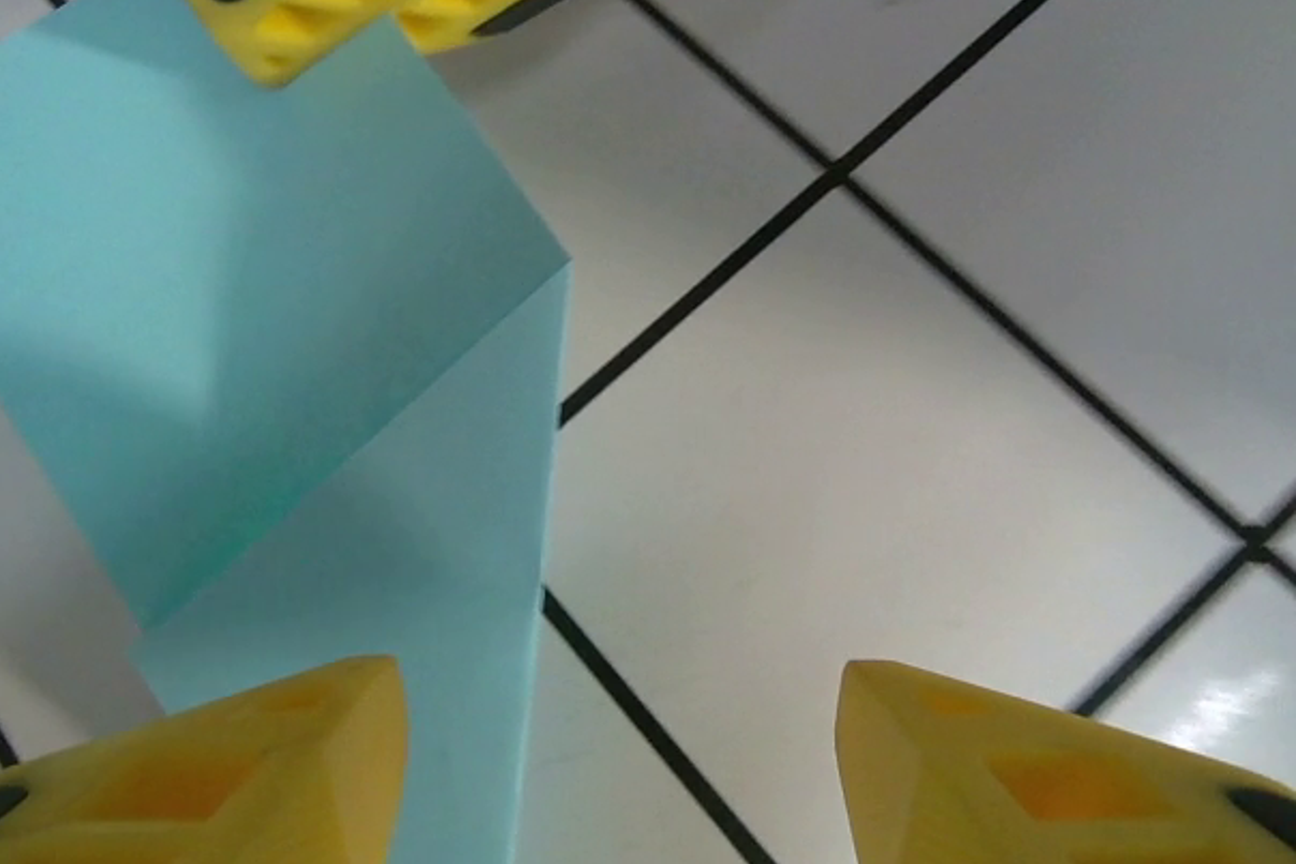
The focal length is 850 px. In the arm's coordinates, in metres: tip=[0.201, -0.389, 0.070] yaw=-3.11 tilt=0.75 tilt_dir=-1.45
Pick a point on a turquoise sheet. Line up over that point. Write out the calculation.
Turquoise sheet: at (204, 303)
Where the gripper would land: (644, 677)
Error right in the picture ≈ -0.068 m
Error up in the picture ≈ 0.058 m
Picture right, in the arm's axes = (cos(yaw), sin(yaw)) = (cos(-3.11), sin(-3.11)) = (-1.000, -0.032)
Picture up, in the arm's axes = (-sin(yaw), cos(yaw)) = (0.032, -1.000)
Move = error right × picture right + error up × picture up = -0.068 × (-1.000, -0.032) + 0.058 × (0.032, -1.000) = (0.070, -0.056) m
Target = tip + move = (0.201, -0.389) + (0.070, -0.056) = (0.271, -0.445) m
Distance to move = √(0.070² + (-0.056)²) = 0.090 m
Already lined up (within 0.02 m)? 0.090 ≥ 0.02, so no
